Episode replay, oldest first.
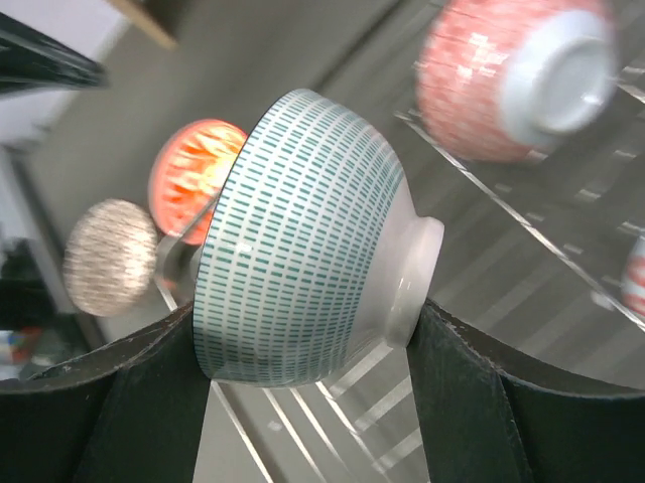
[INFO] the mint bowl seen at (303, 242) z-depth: 10 cm
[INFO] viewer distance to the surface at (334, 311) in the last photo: 11 cm
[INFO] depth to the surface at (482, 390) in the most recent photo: 7 cm
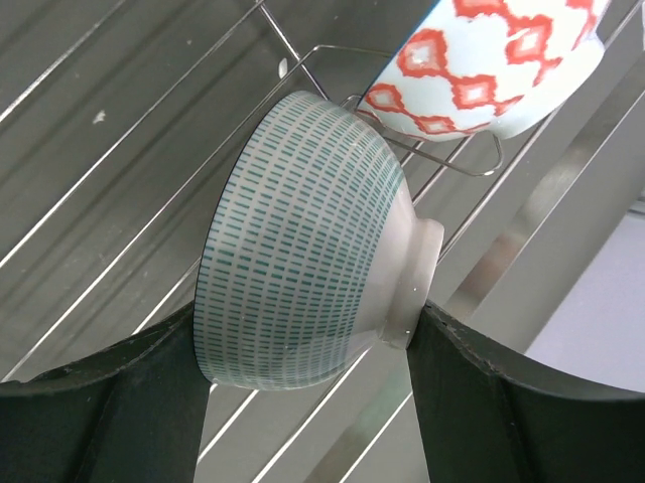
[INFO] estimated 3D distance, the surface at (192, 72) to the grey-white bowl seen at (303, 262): 13 cm
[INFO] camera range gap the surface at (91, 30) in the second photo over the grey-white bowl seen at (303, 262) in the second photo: 5 cm
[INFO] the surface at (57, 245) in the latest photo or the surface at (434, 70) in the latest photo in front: The surface at (434, 70) in the latest photo
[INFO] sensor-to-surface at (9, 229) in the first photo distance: 55 cm
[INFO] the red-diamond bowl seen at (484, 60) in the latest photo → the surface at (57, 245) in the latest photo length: 19 cm
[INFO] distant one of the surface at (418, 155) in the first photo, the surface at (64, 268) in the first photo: The surface at (64, 268) in the first photo
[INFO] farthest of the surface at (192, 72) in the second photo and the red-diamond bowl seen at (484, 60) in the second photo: The surface at (192, 72) in the second photo
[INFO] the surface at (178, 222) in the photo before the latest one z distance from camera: 37 cm
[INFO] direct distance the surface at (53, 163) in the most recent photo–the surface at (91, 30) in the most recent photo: 6 cm
